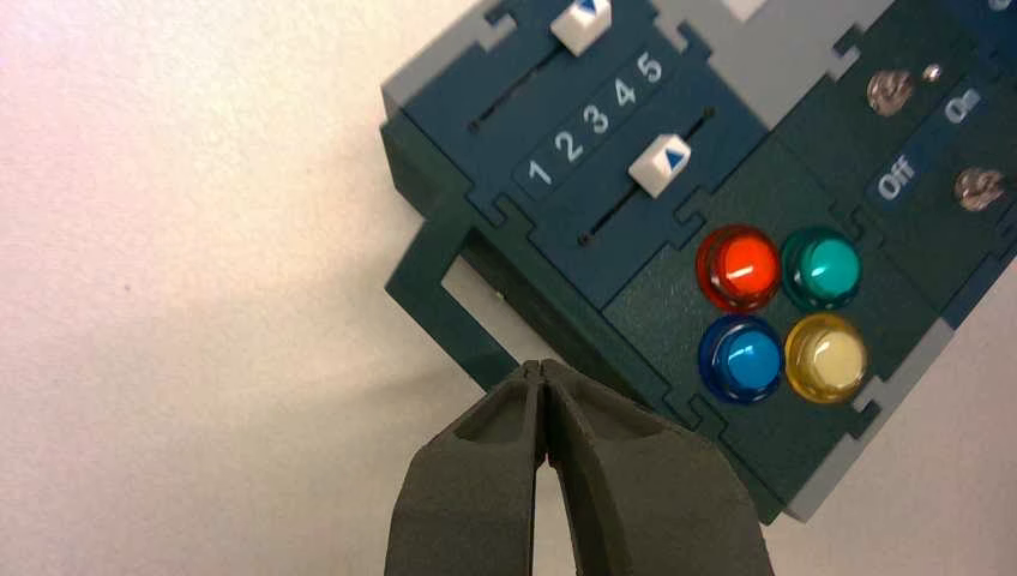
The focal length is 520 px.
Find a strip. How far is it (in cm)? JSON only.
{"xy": [594, 118], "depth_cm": 19.1}
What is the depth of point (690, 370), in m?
0.187
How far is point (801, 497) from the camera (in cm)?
18.9
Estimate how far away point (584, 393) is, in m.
0.112
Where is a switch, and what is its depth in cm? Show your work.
Pixel: (889, 91)
Edges: (866, 93), (912, 93)
Apparent size = 912 - 866 = 46 px
Physical size: about 1.9 cm
Distance = focal length * physical size / apparent size = 520 * 1.9 / 46 = 21.5 cm
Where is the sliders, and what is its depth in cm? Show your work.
Pixel: (659, 163)
Edges: (639, 185), (684, 140)
Apparent size = sqrt((684 - 639)^2 + (185 - 140)^2) = 64 px
Physical size: about 2.1 cm
Distance = focal length * physical size / apparent size = 520 * 2.1 / 64 = 17.1 cm
